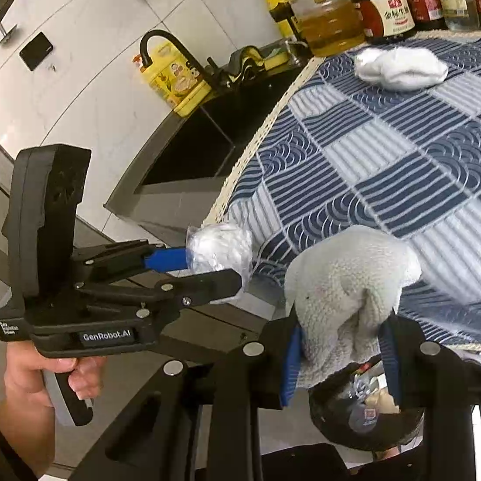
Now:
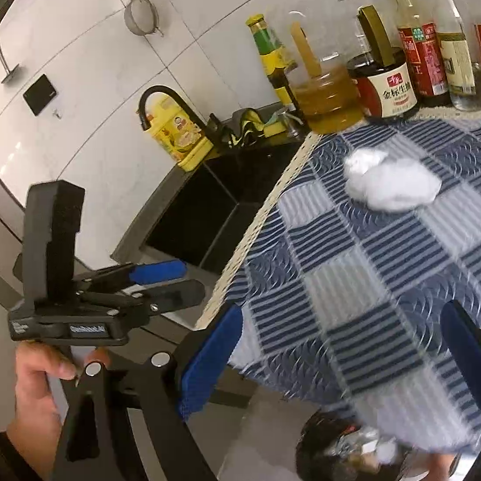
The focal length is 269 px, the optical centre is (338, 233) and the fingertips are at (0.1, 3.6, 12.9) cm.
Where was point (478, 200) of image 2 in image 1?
out of view
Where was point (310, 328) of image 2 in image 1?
[336, 187]
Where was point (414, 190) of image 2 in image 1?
[427, 65]
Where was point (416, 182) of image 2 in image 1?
[427, 60]
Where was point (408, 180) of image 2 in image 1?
[421, 57]
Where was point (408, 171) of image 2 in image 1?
[419, 52]
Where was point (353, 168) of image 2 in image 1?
[365, 61]
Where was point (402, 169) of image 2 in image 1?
[413, 51]
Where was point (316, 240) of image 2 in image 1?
[332, 122]
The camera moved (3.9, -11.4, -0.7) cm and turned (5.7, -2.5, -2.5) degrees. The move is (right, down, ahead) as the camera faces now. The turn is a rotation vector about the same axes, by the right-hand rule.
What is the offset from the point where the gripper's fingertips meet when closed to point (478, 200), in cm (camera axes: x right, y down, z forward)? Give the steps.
In image 1: out of view, so can't triangulate
Depth by eye ≈ 27.2 cm
Right of the camera ≈ 15.7 cm
Down from the camera ≈ -3.7 cm
From the fingertips = (right, down, depth) - fingertips = (15.7, -3.7, 27.2) - (0.1, 3.6, 12.9) = (15.6, -7.3, 14.3) cm
Would the fingertips close on that exact spot? no
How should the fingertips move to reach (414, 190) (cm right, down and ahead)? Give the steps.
In image 1: (427, 65)
Lens distortion: too large to triangulate
Depth by eye ≈ 27.1 cm
Right of the camera ≈ 7.9 cm
Down from the camera ≈ -4.5 cm
From the fingertips = (right, down, depth) - fingertips = (7.9, -4.5, 27.1) - (0.1, 3.6, 12.9) = (7.8, -8.1, 14.2) cm
Would the fingertips close on that exact spot? no
